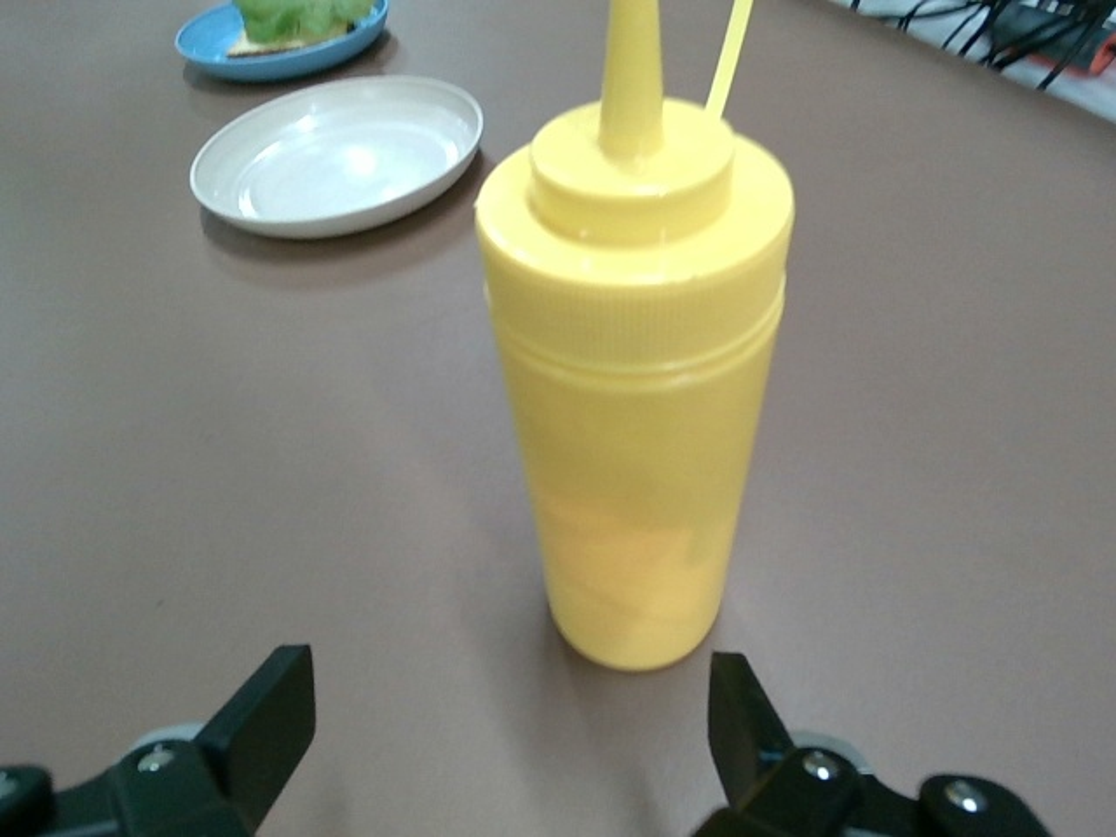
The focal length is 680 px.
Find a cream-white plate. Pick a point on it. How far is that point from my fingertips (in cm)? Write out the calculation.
Where the fingertips would meet: pixel (517, 667), depth ~ 16.4 cm
Cream-white plate: pixel (339, 157), depth ~ 48.0 cm
Ahead = object depth - fingertip depth = 48.0 - 16.4 = 31.6 cm
Right of the fingertips ~ -14.9 cm
Down from the fingertips ~ -24.8 cm
Straight-line distance = sqrt(ahead**2 + right**2 + down**2) = sqrt(31.6**2 + (-14.9)**2 + (-24.8)**2) = 42.8 cm
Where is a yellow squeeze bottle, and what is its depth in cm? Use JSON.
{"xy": [633, 231], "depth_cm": 11.0}
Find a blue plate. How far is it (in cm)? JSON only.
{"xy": [203, 42], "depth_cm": 62.8}
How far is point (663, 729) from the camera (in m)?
0.217
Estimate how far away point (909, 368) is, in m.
0.310
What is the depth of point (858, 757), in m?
0.207
